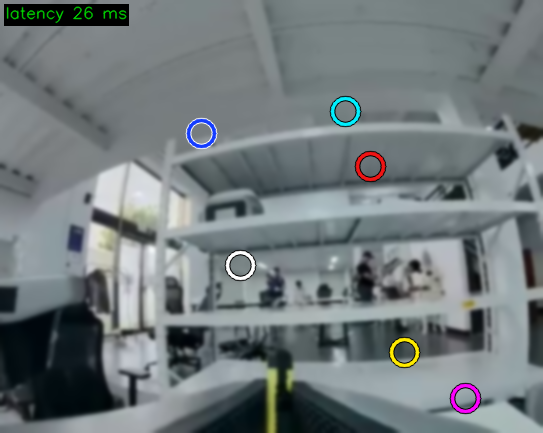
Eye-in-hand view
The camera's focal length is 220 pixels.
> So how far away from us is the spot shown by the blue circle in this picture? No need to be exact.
2.0 m or so.
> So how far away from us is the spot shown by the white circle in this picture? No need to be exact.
6.6 m or so.
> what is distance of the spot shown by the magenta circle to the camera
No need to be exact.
It's 0.5 m away.
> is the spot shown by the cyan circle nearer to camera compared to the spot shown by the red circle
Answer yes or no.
No
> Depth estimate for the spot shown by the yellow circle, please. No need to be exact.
Roughly 2.1 m from the viewpoint.
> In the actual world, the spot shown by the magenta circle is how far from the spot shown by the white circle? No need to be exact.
Somewhere around 6.4 m.
